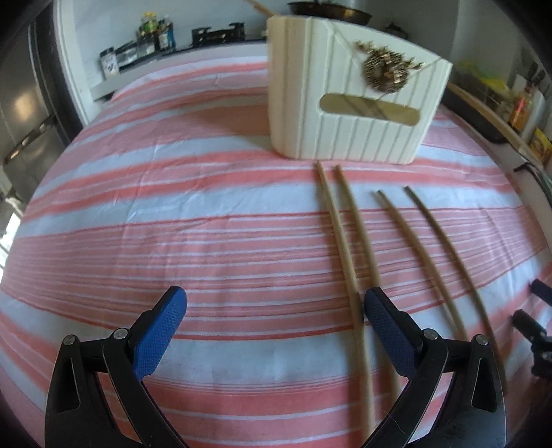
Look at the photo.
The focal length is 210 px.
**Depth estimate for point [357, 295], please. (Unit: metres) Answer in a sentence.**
I'd say 0.114 m.

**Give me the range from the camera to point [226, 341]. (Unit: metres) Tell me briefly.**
Close to 0.100 m.

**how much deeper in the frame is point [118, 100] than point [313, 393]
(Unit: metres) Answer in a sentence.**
Depth difference is 0.258 m.

